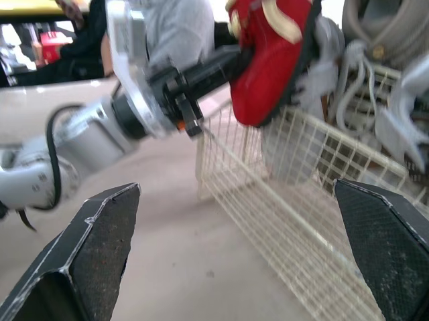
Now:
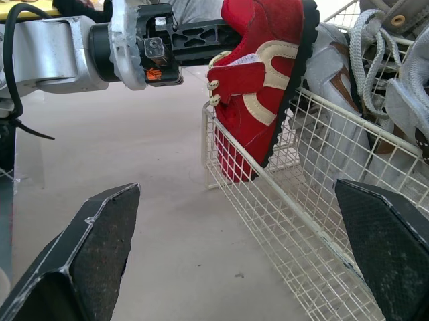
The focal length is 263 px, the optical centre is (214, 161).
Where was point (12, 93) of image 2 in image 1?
moved
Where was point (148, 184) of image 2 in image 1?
hidden
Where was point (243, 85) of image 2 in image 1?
moved
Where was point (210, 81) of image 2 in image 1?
moved
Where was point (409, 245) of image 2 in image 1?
on the gripper
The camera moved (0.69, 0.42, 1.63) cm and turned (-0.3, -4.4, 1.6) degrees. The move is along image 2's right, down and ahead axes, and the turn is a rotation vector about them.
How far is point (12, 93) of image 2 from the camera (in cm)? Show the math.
In image 1: it moved, so can't triangulate
Depth by eye ~ 21.0 cm
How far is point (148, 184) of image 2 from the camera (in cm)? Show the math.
In image 1: hidden, so can't triangulate
Depth by eye ~ 33.8 cm
